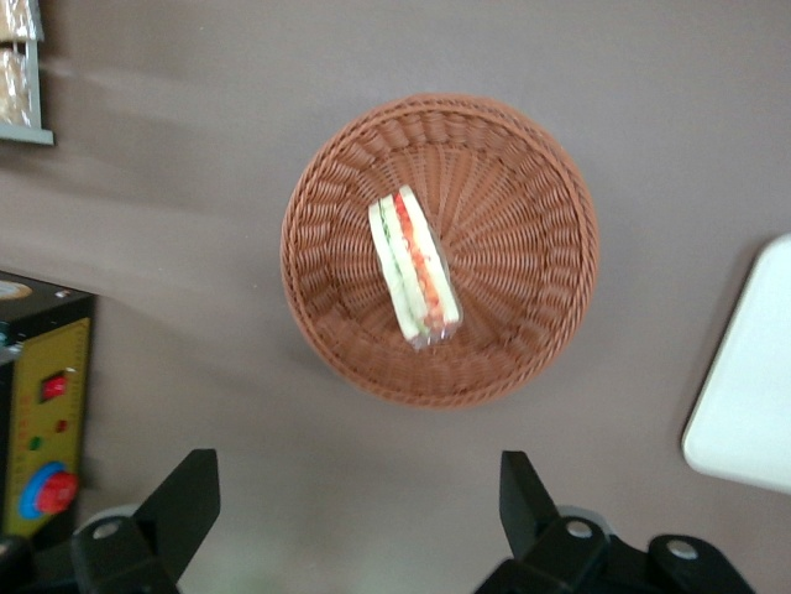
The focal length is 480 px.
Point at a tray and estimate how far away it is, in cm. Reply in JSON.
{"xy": [754, 371], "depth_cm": 50.9}
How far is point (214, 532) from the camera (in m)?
0.589
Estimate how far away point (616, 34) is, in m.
0.444
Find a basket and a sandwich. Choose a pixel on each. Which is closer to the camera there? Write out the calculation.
Basket: pixel (519, 186), depth ≈ 46.6 cm
Sandwich: pixel (413, 274), depth ≈ 39.9 cm
Depths: 39.9 < 46.6
Closer to the camera: sandwich
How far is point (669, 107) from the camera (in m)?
0.456
